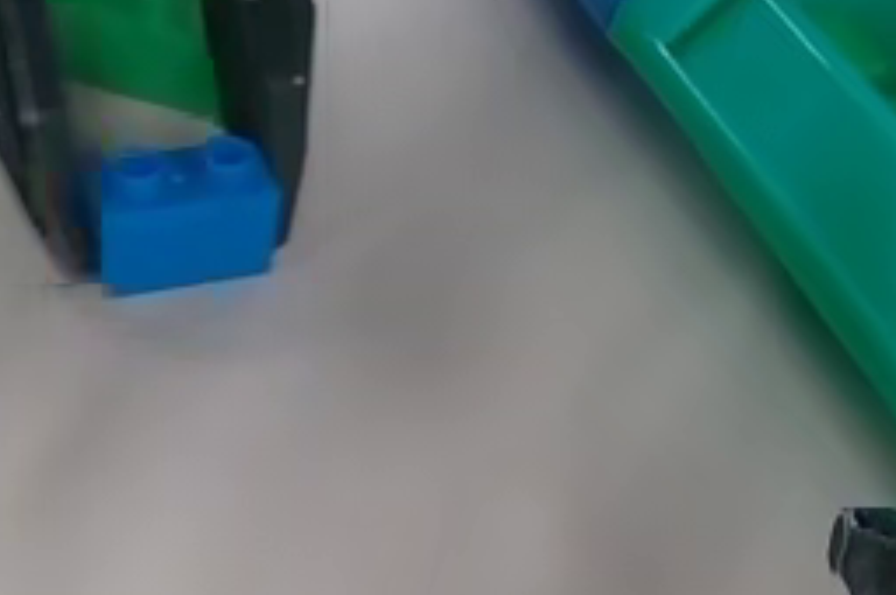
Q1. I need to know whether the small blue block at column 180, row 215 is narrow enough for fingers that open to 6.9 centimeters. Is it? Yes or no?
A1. Yes

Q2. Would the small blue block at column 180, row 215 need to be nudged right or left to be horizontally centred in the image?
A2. Right

